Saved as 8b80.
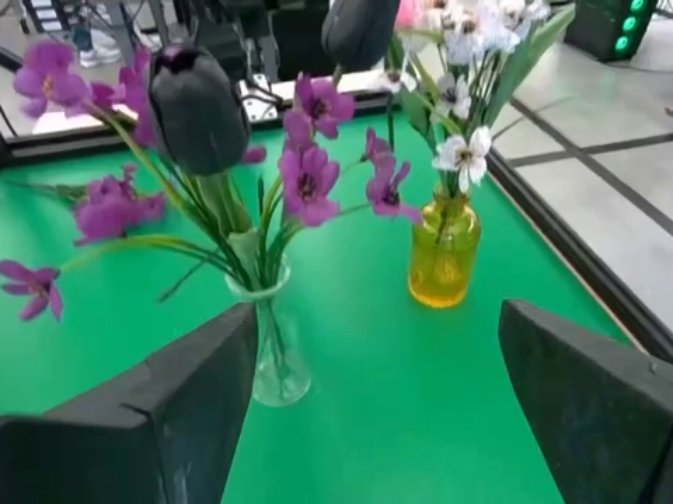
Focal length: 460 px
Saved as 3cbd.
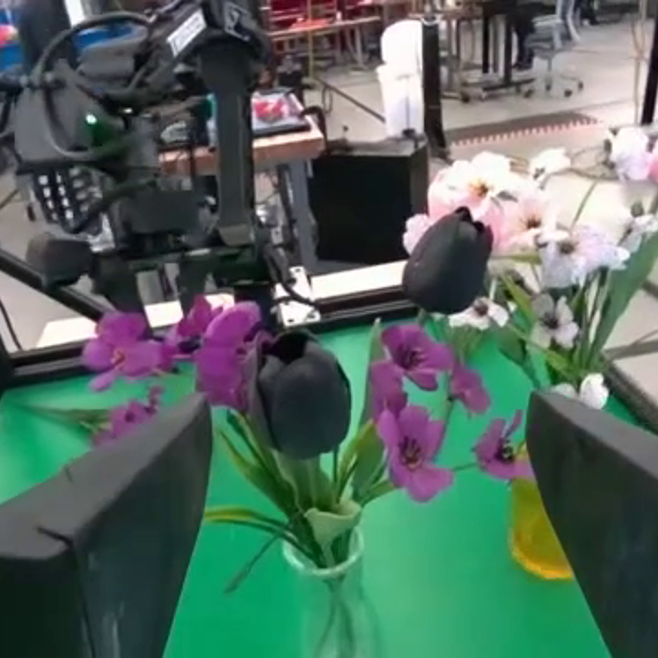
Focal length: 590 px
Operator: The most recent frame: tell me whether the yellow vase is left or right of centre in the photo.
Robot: right
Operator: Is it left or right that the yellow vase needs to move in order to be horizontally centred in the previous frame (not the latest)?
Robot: left
